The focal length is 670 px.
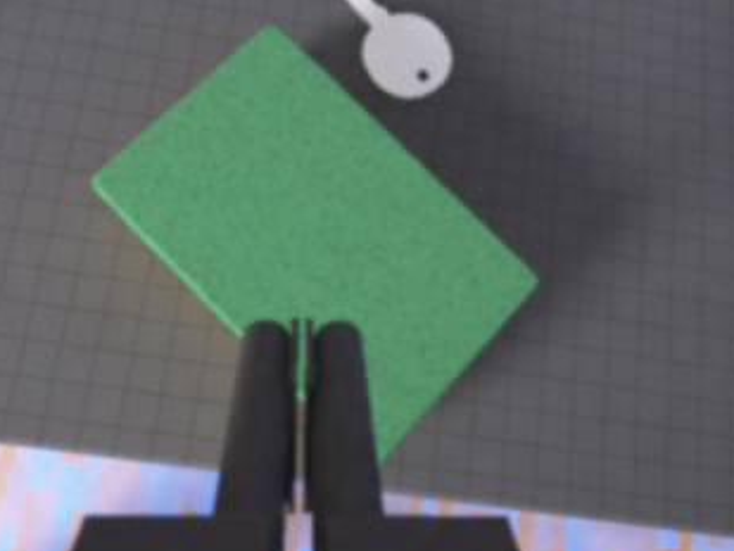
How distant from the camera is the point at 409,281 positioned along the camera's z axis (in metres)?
0.164

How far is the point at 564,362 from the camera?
0.640 ft

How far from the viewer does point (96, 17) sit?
0.604 ft

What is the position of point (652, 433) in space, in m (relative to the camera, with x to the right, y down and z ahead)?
(0.079, 0.043, 0.197)

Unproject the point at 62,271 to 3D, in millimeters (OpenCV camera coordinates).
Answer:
(-82, -1, 175)

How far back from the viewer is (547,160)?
20.1 cm

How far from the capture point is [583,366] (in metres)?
0.196

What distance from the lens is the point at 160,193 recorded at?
0.513 feet

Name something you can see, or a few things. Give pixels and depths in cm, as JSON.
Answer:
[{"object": "sponge", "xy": [319, 226], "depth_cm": 16.2}]

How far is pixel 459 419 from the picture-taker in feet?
0.619

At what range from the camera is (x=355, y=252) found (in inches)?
6.40
